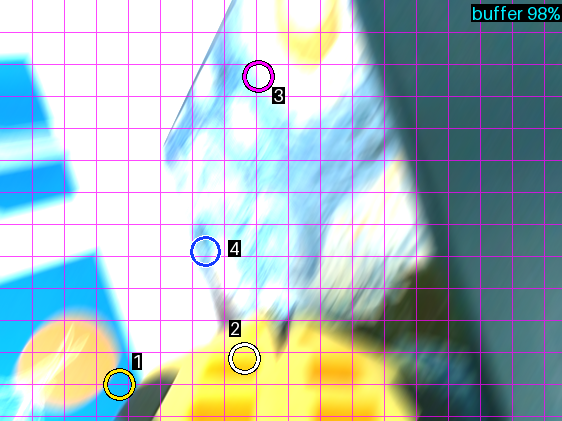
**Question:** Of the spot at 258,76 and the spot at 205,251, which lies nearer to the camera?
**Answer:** the spot at 258,76

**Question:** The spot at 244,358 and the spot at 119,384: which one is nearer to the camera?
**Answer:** the spot at 244,358

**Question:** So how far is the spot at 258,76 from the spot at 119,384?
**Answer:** about 75.1 cm

